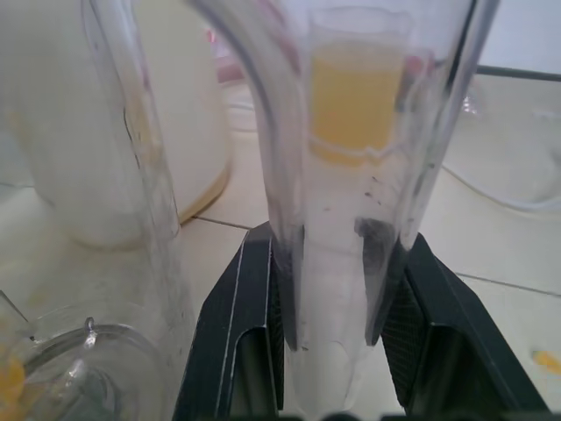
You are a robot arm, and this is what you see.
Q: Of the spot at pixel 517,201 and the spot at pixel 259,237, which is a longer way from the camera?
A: spot at pixel 517,201
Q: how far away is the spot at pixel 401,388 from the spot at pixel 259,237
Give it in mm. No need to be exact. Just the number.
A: 43
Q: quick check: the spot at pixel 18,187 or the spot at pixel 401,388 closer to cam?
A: spot at pixel 401,388
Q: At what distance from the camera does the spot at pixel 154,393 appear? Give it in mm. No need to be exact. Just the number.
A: 147
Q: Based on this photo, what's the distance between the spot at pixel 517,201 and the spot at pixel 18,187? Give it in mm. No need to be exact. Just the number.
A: 373
